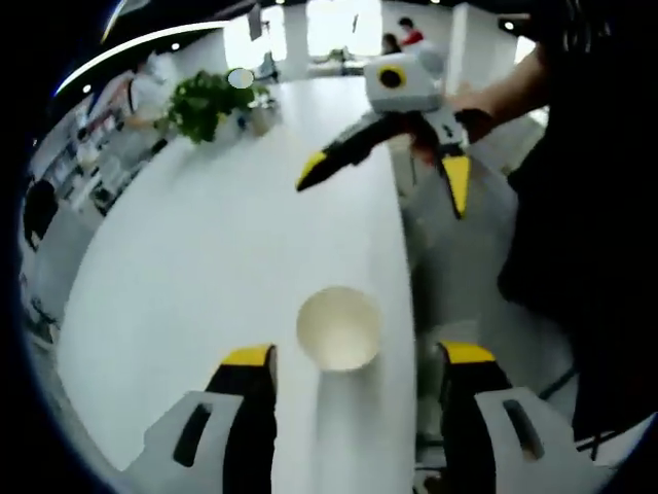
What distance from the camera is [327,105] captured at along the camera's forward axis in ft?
2.666

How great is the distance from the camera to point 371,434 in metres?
0.190

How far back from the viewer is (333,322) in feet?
0.544

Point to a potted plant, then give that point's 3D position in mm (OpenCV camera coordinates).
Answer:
(206, 104), at (-430, -437, 421)

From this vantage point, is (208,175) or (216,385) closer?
(216,385)

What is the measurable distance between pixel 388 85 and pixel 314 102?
909mm

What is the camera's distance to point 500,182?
0.229 meters

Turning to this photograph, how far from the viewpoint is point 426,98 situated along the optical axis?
0.546 feet

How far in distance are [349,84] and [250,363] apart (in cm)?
156.3

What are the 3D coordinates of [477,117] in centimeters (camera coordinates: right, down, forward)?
(15.8, -17.2, 20.5)

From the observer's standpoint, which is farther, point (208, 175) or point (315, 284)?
point (208, 175)

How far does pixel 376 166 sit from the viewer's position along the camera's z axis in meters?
0.487

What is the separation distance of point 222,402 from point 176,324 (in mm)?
331

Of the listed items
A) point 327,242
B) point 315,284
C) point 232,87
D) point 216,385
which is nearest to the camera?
point 216,385

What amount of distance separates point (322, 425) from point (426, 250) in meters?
0.290

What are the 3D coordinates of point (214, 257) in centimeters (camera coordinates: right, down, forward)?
(-25.0, 0.8, 33.9)

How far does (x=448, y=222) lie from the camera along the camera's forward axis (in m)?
0.303

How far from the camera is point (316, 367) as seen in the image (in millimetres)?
241
